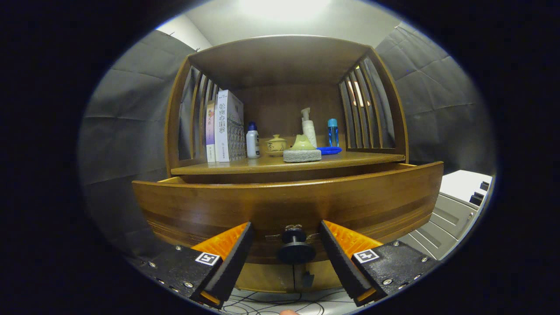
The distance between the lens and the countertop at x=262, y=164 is 266 mm.
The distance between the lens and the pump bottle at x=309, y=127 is 488 mm.
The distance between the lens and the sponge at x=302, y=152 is 250 mm.
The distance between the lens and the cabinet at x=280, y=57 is 331 mm.
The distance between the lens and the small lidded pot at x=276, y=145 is 459 mm.
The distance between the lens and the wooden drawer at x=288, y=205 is 145 mm.
